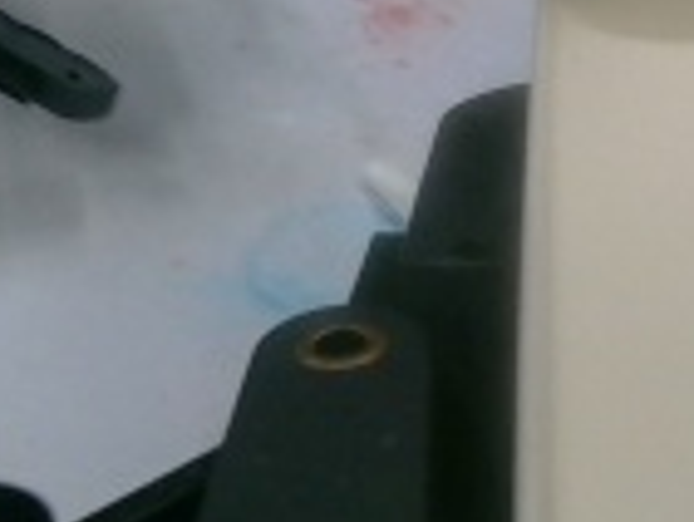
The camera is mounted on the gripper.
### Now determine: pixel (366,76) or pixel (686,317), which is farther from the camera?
pixel (366,76)

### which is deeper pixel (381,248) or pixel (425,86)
pixel (425,86)

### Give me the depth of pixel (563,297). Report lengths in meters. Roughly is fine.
about 0.08m

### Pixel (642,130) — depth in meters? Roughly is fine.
about 0.09m

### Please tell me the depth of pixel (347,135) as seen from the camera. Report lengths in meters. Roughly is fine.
about 0.34m

